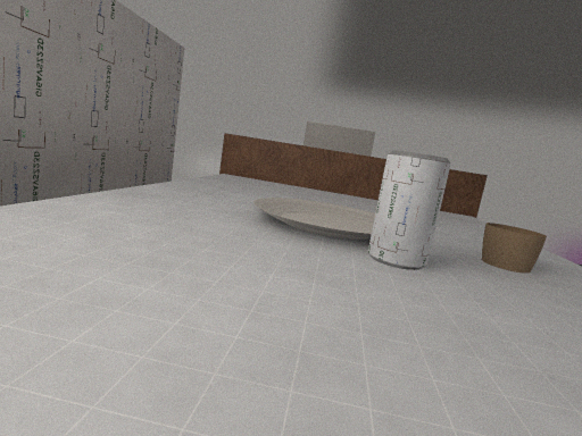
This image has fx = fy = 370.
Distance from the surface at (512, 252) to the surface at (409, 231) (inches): 6.7
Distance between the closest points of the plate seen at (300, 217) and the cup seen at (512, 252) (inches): 3.7
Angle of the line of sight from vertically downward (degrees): 80
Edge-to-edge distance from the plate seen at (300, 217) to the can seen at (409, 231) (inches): 0.2
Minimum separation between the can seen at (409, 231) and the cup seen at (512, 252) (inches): 4.4
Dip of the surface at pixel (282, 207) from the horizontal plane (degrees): 22
